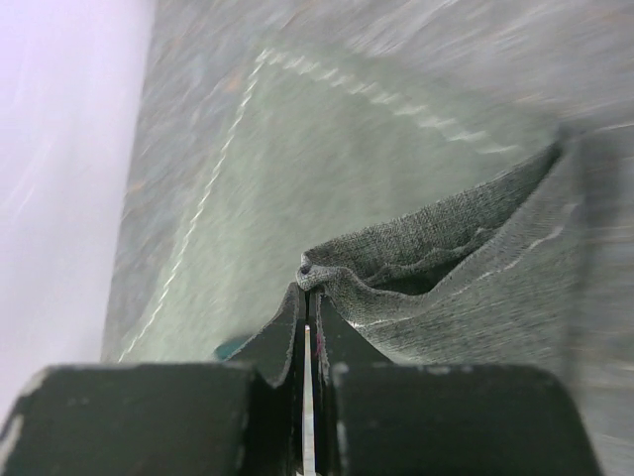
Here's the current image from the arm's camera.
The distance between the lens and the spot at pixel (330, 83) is 310 mm.
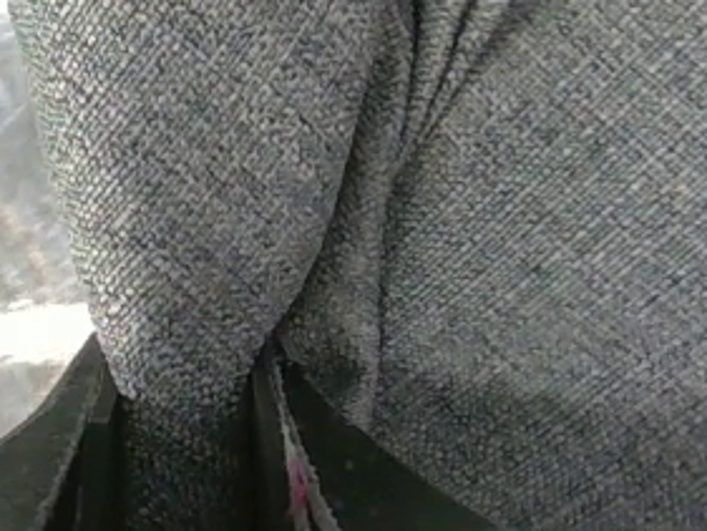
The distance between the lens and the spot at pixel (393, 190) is 133 mm.
